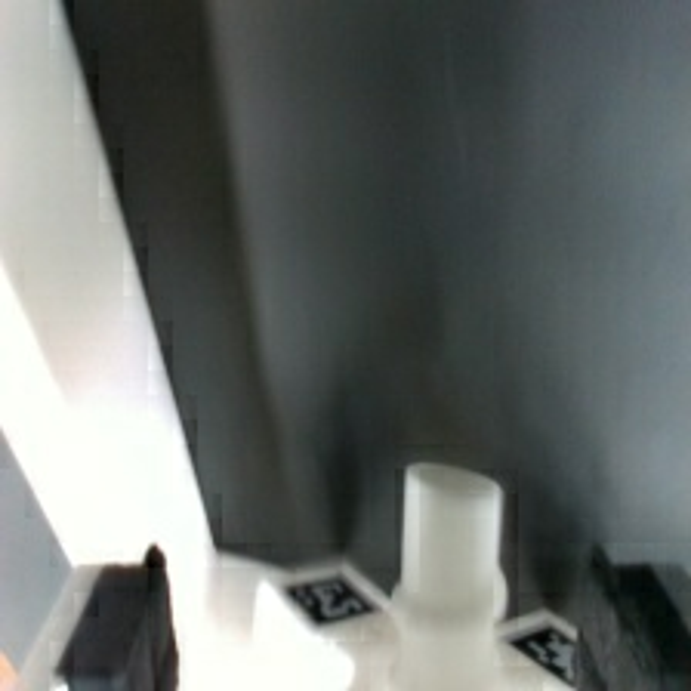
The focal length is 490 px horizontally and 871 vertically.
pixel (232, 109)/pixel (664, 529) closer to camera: Pixel (232, 109).
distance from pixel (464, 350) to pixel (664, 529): 6 cm.
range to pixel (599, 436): 12 cm.
